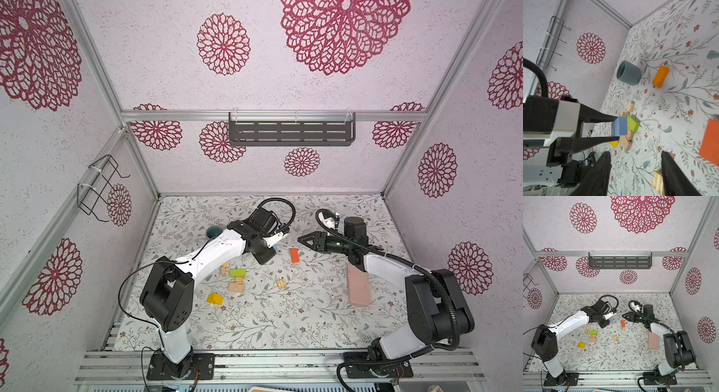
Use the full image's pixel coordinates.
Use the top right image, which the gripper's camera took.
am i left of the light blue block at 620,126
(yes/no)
No.

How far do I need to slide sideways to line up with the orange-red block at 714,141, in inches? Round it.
Right 5in.

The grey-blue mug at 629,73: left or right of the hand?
Left.

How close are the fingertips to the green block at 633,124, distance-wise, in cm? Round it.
26cm.

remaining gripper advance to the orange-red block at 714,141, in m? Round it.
0.06m.

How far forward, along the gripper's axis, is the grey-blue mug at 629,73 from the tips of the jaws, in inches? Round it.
13in.

